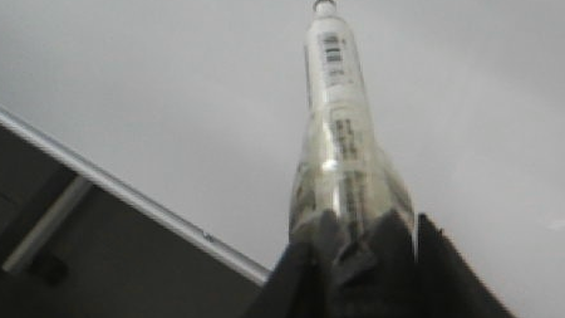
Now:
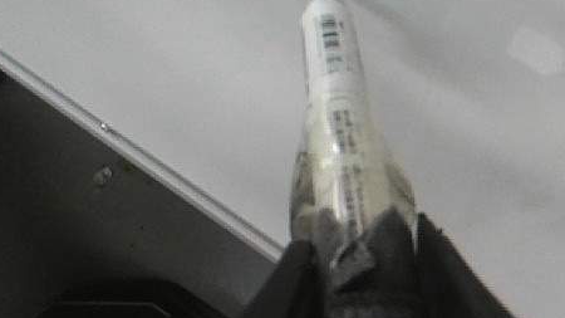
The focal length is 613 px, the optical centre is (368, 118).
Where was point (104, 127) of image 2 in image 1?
[205, 232]
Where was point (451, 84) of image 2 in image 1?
[448, 141]
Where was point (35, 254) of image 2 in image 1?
out of view
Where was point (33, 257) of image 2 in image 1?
out of view
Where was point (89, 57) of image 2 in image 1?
[204, 173]
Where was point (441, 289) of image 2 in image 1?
on the gripper
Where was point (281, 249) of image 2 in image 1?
hidden
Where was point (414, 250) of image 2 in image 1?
on the gripper
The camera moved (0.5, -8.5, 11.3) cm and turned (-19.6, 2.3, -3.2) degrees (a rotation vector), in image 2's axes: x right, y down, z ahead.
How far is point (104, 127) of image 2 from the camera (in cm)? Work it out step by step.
Same point in image 1: (205, 232)
Lens distortion: small
Corrected for the turn = (205, 232) rotated by (19.6, -2.3, 3.2) degrees = (178, 10)
Shift in y = 10 - 127 = -117 px
Pixels from centre = 10 - 118 = -108 px
Depth = (focal length · move down - pixels from centre · move ahead) / shift = (613 · (-8.5) - (-108) · 11.3) / (-117) = (-5210.5 - (-1220.4)) / (-117) = -3990.1 / (-117) = 34.1 cm
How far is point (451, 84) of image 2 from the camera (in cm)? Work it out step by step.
Same point in image 1: (448, 141)
Lens distortion: small
Corrected for the turn = (448, 141) rotated by (19.6, -2.3, 3.2) degrees = (431, -70)
Shift in y = -70 - 84 = -154 px
Pixels from centre = -70 - 118 = -188 px
Depth = (focal length · move down - pixels from centre · move ahead) / shift = (613 · (-8.5) - (-188) · 11.3) / (-154) = (-5210.5 - (-2124.4)) / (-154) = -3086.1 / (-154) = 20.0 cm
